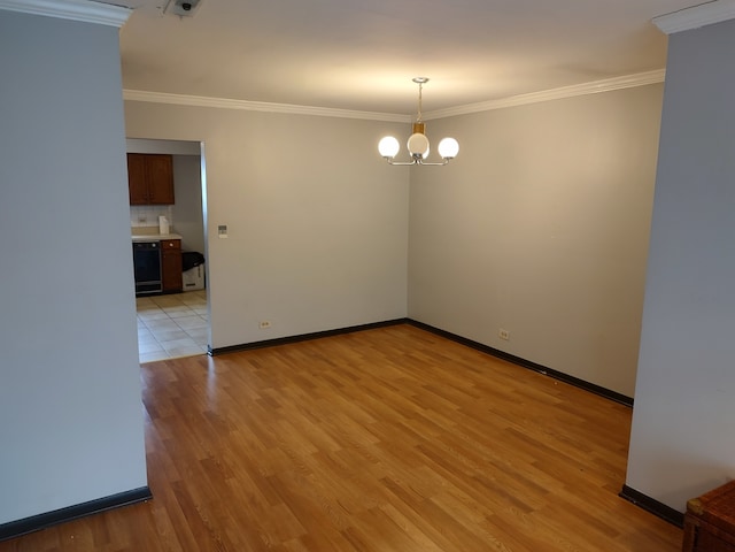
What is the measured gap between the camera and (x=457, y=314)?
5.84 m

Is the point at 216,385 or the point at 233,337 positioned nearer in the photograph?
the point at 216,385

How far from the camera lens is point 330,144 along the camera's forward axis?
574 centimetres

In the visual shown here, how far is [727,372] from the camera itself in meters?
2.47

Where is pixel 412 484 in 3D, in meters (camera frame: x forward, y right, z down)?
(3.07, 0.27, 1.26)

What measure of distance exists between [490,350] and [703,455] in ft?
9.49

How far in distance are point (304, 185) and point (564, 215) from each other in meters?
2.74

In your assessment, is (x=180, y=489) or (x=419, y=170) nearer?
(x=180, y=489)

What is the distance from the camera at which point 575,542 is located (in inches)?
101

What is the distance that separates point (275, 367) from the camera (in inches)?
199

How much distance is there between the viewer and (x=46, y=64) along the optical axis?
2.41m

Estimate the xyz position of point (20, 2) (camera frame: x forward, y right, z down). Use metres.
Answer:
(2.28, -1.56, -1.23)

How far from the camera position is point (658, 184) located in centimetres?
265

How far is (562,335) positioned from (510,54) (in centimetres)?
260

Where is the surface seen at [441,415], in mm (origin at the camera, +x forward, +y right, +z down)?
(4008, 585, 1103)

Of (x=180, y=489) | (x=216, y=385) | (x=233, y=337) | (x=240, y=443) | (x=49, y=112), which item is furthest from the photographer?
(x=233, y=337)

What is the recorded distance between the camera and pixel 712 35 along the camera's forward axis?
2.39 meters

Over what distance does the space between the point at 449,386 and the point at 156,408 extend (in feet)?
8.19

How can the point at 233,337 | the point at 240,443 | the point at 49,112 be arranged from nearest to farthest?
the point at 49,112 < the point at 240,443 < the point at 233,337

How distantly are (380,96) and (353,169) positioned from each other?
4.35 feet

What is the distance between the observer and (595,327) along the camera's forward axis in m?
4.37

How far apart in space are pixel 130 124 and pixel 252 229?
1.50 m
